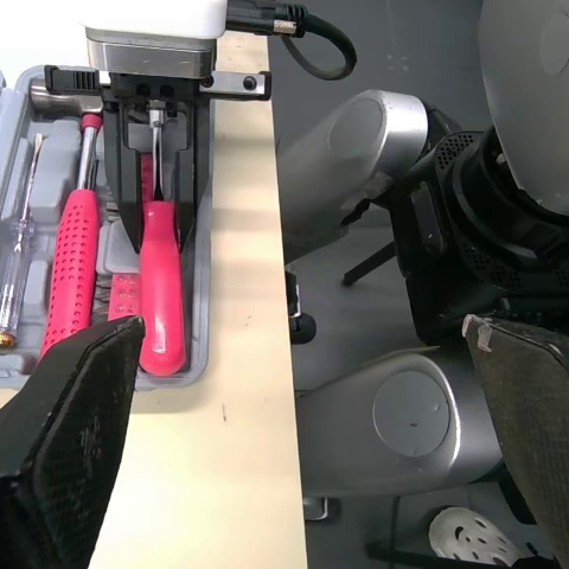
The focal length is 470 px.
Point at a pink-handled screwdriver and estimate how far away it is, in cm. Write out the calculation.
Pixel: (72, 275)
Opposite edges: (58, 234), (98, 239)
Span in pixels = sqrt((98 - 58)**2 + (239 - 234)**2) = 40 px
Actual span ~ 2.1 cm
Depth = focal length * actual span / span in pixels = 470 * 2.1 / 40 = 24.7 cm
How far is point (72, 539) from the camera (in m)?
0.065
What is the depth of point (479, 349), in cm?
9.7
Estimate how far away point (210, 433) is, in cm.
22.9
